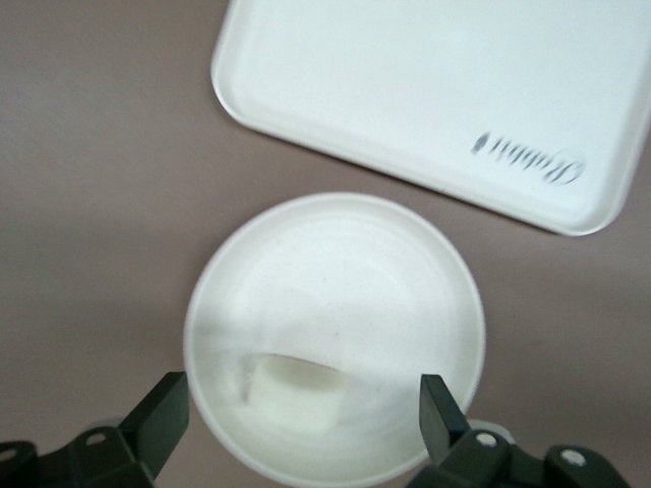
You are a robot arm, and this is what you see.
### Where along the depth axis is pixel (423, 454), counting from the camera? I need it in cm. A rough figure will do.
28

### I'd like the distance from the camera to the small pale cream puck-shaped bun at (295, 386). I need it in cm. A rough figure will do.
28

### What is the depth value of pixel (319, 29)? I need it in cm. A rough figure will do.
27

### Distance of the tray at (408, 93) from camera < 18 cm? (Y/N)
N

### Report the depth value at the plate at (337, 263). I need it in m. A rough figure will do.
0.28

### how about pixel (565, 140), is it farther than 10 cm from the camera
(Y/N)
Y

